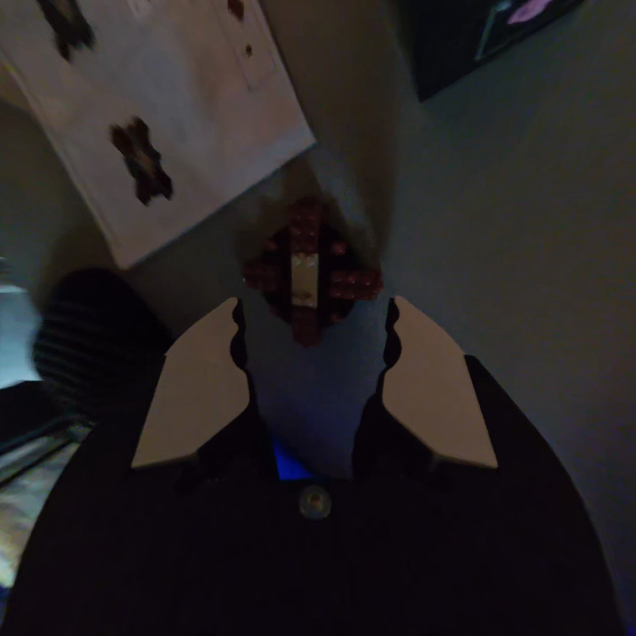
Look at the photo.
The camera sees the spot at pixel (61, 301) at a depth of 9.0 in.
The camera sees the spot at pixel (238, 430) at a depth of 2.7 in.
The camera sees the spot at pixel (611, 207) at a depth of 4.5 in.
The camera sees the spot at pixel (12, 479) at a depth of 71.7 in.
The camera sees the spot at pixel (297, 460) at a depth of 8.6 in.
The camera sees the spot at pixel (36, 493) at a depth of 77.3 in.
